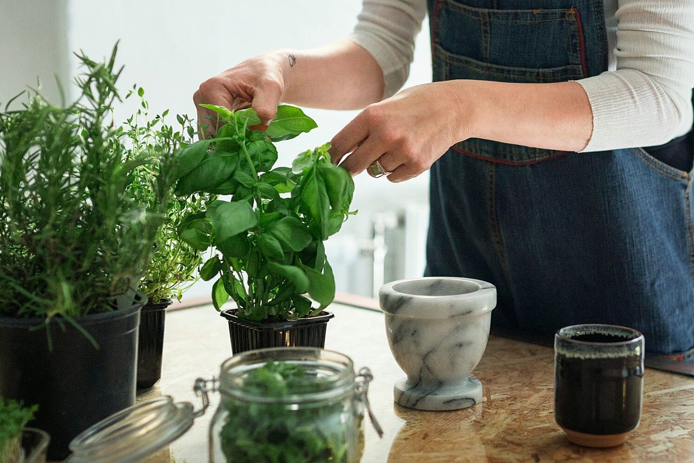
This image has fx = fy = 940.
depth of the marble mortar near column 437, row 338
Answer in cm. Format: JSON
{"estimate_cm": 82}

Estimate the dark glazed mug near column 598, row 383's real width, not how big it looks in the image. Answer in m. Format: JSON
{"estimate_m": 0.07}

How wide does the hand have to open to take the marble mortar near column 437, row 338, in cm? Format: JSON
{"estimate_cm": 9}

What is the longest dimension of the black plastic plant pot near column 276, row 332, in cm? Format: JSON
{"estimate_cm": 9}

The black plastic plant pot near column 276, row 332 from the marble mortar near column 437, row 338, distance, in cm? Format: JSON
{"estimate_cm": 14}

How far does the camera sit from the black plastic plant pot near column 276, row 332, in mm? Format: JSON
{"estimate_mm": 820}

